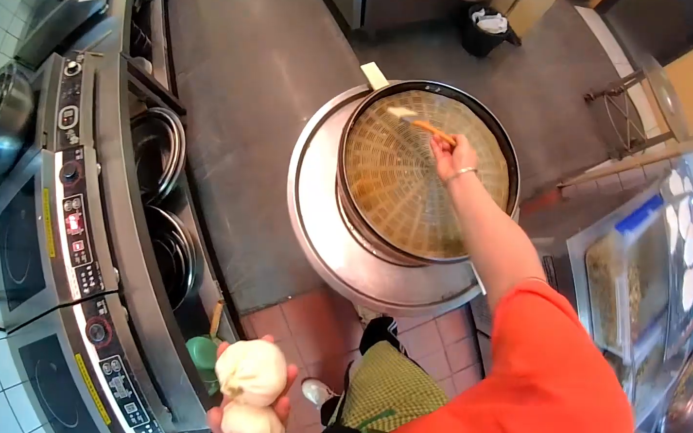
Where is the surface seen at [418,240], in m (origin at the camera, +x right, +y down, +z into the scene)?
(0.150, 0.048, 0.612)

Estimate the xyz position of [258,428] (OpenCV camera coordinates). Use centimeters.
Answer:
(-7.7, 18.8, 20.7)

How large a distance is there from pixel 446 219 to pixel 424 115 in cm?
24.6

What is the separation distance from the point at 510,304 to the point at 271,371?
24.2cm

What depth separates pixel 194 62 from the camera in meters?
1.27

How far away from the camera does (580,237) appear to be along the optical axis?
16.81 inches

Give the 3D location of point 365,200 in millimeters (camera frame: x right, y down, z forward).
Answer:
(39, -34, 623)

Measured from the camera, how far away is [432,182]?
0.64 m

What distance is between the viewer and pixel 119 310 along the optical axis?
0.53 m

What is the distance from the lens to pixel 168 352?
1.878 ft

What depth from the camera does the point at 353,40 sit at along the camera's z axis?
132.8 cm

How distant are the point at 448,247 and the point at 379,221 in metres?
0.16

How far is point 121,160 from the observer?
2.021 feet

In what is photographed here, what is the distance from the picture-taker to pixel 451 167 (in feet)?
1.57

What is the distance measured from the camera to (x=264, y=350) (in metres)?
0.23
